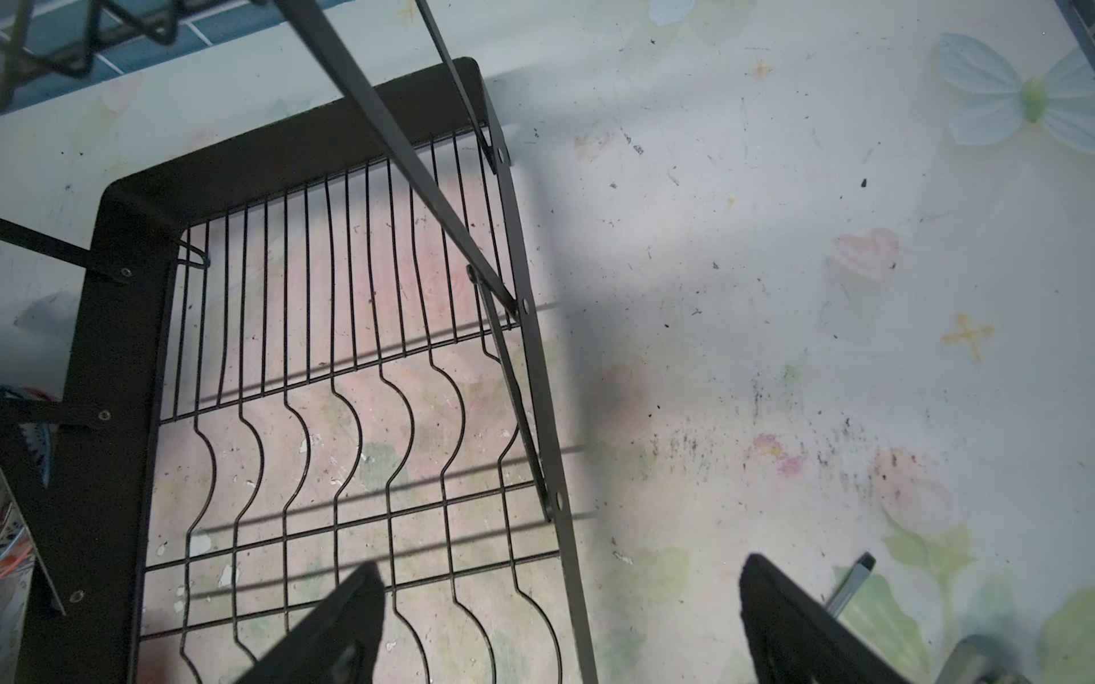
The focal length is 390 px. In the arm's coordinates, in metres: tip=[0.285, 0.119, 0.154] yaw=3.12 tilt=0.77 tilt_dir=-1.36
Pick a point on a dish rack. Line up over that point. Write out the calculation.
Dish rack: pixel (298, 431)
Spot straight below the gripper: (605, 517)
Offset right in the picture ≈ -0.217 m
Offset up in the picture ≈ 0.051 m
Picture right, in the arm's axes = (cos(yaw), sin(yaw)) = (cos(3.12), sin(3.12)) = (-1.000, 0.022)
Picture up, in the arm's axes = (-sin(yaw), cos(yaw)) = (-0.022, -1.000)
Move = offset right × picture right + offset up × picture up = -0.217 × (-1.000, 0.022) + 0.051 × (-0.022, -1.000) = (0.216, -0.056) m
Target = tip + move = (0.285, 0.119) + (0.216, -0.056) = (0.501, 0.063) m
Distance to move = √(0.216² + (-0.056)²) = 0.223 m
Lined up before the move (within 0.02 m)? 0.223 ≥ 0.02, so no
